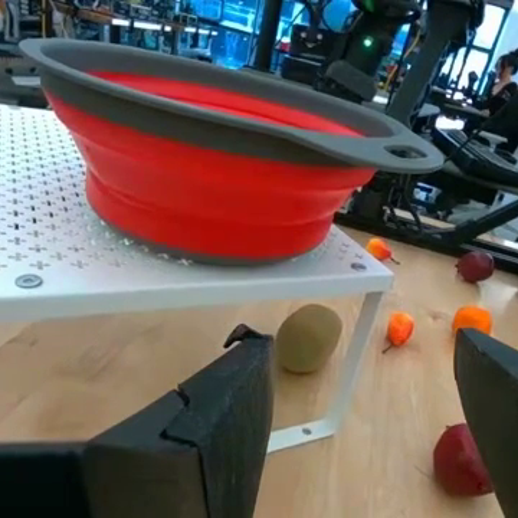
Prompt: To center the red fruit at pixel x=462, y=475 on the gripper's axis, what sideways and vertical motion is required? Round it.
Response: 8 centimetres to the right; 18 centimetres down.

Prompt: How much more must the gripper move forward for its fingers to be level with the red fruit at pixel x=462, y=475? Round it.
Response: 14 centimetres.

